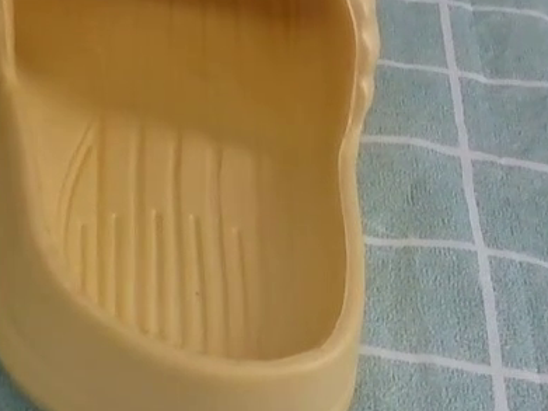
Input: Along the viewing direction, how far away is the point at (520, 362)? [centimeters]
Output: 29.9 cm.
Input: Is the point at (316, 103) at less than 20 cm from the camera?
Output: No.
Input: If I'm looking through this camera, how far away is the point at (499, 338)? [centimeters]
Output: 30.4 cm.
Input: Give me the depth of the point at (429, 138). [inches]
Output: 14.1 in.
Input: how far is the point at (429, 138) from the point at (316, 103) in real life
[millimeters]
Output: 46 mm.
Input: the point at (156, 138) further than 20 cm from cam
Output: Yes.
